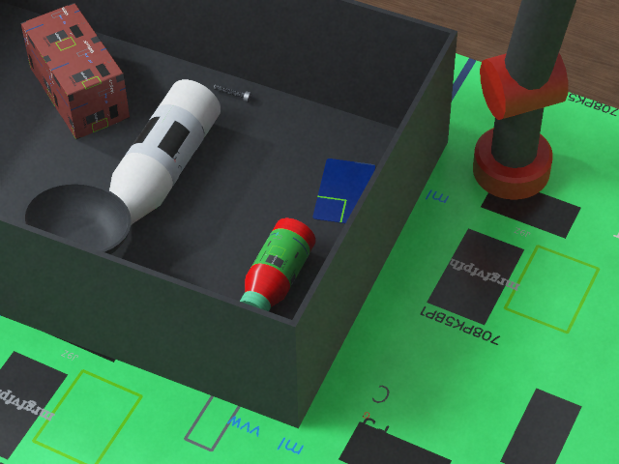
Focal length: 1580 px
Operator: What is the depth value of the surface at 386,14?
a) 2.50 meters
b) 3.86 meters
c) 1.62 meters
Robot: c
Operator: How far away from the viewer does the surface at 90,272 sit?
a) 1.46 meters
b) 2.87 meters
Robot: a
Operator: the surface at 280,294 further than 1.2 meters from cam
a) No
b) Yes
Robot: b
Operator: What is the true 3D distance from the card at 340,188 to the box at 75,71?
a) 0.31 meters
b) 0.95 meters
c) 0.55 meters
Robot: a
Operator: In this picture, how far from the camera is the card at 340,188?
a) 1.70 meters
b) 0.79 meters
c) 3.62 meters
d) 7.75 meters
Robot: a
Operator: How far is the bolt at 239,94 from me, looking through this camera?
a) 1.77 meters
b) 3.32 meters
Robot: a
Operator: What is the direct line distance between the bolt at 239,94 and the bowl at 80,215?
a) 0.26 meters
b) 0.48 meters
c) 0.14 meters
Robot: a
Operator: How much further from the camera does the surface at 304,57 appear to be than the surface at 74,454?
a) 0.35 meters
b) 0.23 meters
c) 0.83 meters
d) 0.54 meters
Robot: b
